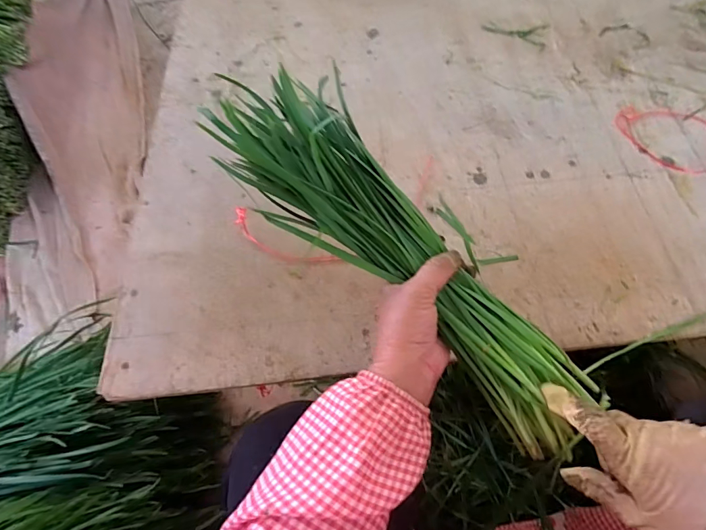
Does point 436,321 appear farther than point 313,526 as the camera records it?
Yes

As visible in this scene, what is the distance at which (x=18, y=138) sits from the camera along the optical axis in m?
1.01

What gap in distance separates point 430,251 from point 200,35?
0.56 metres

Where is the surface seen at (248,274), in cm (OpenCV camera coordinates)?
(-11.3, 1.1, 46.1)

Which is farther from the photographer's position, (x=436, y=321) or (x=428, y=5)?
(x=428, y=5)

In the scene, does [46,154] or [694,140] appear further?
[46,154]

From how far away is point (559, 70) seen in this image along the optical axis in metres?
0.56

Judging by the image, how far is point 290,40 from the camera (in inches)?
25.09

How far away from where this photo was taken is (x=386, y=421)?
27.6 centimetres

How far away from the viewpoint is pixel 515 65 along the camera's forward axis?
57.6cm

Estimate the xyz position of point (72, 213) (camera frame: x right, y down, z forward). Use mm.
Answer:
(-632, -118, 988)

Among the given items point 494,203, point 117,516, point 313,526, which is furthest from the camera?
point 117,516

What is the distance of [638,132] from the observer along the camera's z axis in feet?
1.64

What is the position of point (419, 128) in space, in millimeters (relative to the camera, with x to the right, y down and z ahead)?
(91, -184, 541)

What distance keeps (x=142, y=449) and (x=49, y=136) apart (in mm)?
801

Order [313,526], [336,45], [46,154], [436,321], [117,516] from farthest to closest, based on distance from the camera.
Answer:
[46,154]
[336,45]
[117,516]
[436,321]
[313,526]

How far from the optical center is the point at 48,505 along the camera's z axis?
558mm

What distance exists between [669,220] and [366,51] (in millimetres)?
475

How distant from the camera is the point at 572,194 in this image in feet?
1.54

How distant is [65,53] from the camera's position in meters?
1.09

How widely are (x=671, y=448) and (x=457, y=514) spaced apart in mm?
437

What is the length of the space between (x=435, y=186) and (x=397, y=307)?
0.760ft

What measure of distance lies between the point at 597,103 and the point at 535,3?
0.23 metres
